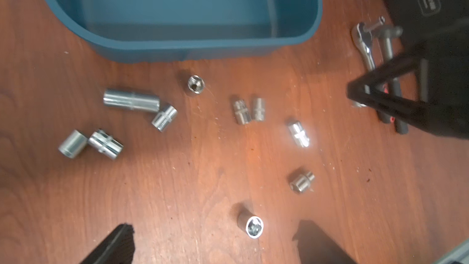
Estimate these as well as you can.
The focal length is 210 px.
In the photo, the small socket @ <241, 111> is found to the right of the gripper.
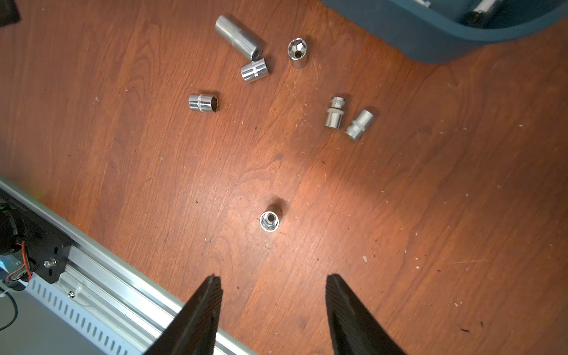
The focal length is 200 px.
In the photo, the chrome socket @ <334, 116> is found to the right of the gripper.
